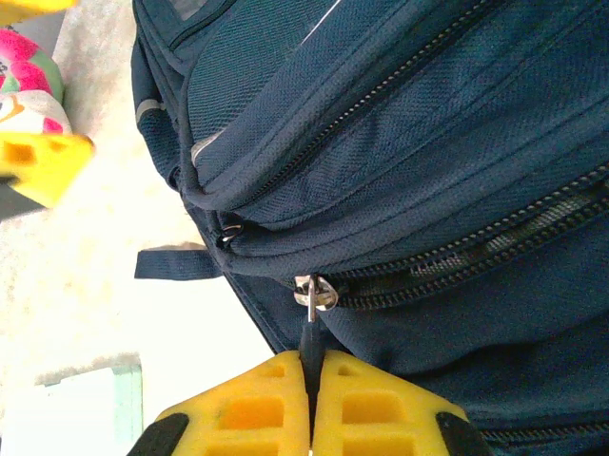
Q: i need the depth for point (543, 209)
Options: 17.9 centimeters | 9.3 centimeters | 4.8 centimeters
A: 9.3 centimeters
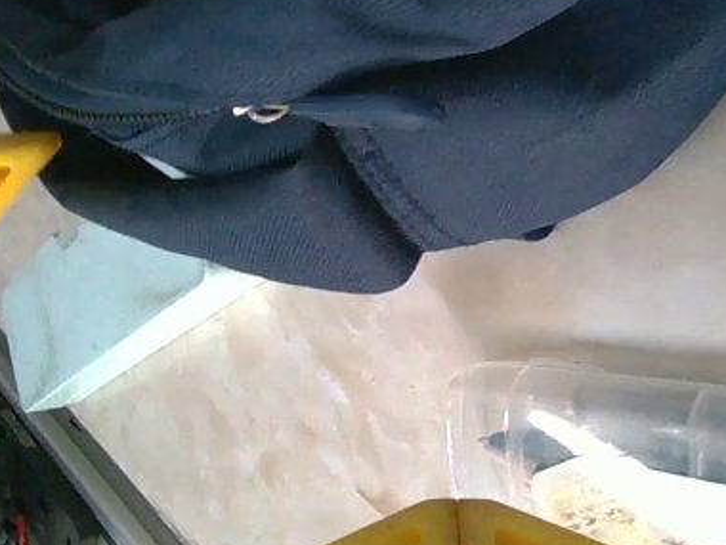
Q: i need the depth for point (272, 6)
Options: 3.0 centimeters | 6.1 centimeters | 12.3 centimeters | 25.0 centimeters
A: 12.3 centimeters
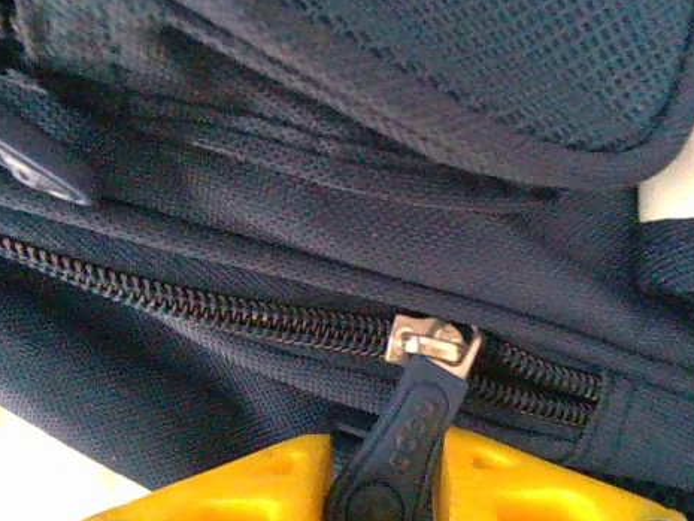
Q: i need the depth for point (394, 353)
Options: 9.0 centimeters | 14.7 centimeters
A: 9.0 centimeters
